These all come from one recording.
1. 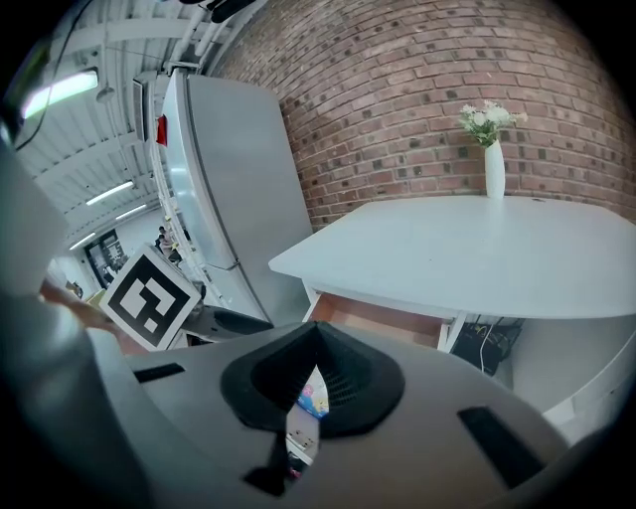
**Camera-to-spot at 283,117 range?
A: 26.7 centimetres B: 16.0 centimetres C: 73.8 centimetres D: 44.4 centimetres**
C

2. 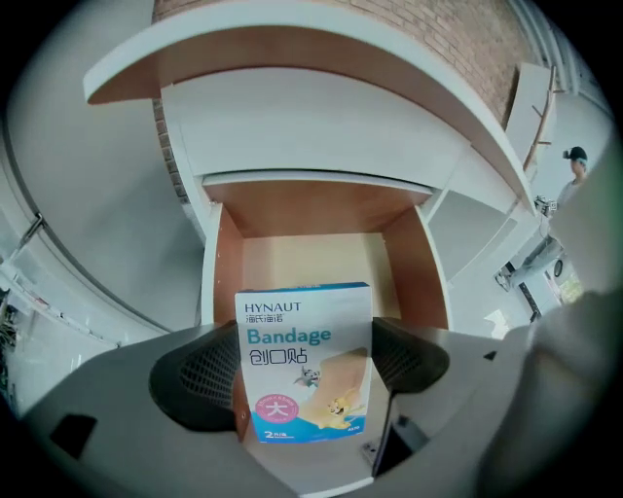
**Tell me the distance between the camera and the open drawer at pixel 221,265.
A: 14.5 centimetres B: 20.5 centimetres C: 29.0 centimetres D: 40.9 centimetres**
A

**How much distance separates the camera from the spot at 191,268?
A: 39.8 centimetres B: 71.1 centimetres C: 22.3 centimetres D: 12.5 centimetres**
A

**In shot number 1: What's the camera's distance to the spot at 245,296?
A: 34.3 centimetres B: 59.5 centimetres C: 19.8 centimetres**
B

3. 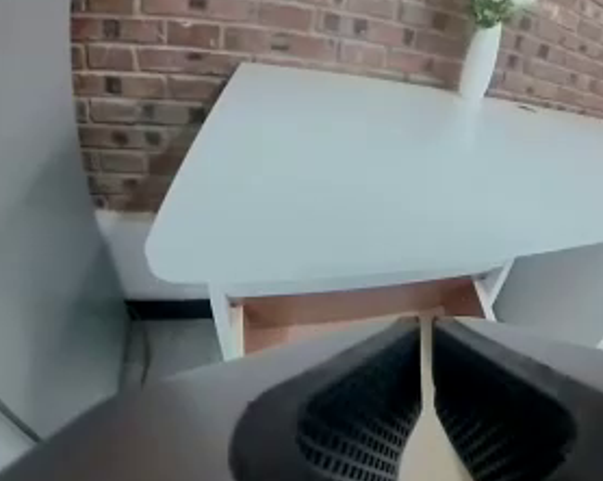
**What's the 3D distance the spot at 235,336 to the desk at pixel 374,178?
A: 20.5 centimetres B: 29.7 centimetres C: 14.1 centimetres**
A

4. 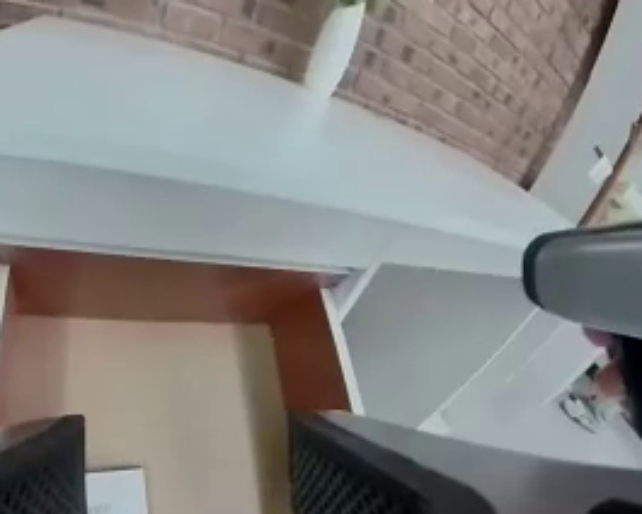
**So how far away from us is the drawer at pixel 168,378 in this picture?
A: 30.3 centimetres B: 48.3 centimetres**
A

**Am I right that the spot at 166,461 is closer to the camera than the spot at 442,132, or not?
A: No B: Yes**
B

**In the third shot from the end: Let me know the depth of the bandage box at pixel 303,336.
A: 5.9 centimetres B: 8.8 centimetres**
B

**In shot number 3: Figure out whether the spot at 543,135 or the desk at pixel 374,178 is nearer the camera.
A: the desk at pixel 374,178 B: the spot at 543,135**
A

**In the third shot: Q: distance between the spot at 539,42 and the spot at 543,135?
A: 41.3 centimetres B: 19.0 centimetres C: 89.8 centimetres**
A

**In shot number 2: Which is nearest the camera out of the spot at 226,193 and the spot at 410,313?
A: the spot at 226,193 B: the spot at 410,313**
A

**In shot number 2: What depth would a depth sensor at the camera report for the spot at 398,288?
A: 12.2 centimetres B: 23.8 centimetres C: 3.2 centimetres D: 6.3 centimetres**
B

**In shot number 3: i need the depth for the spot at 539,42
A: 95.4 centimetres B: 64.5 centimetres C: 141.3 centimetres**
B

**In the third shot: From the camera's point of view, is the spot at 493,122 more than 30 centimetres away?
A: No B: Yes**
B

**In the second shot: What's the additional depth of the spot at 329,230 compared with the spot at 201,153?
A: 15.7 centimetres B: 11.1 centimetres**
A

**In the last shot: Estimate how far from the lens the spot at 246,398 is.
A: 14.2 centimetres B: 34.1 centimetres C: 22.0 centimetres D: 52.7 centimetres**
B

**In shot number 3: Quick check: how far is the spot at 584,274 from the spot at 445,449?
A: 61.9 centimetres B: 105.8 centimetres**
A

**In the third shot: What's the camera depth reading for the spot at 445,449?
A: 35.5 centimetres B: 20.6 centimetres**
A

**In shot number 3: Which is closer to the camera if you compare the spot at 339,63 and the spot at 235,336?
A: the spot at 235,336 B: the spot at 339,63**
A

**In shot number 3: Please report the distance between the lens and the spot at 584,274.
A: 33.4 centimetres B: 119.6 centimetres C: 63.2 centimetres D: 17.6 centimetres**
C

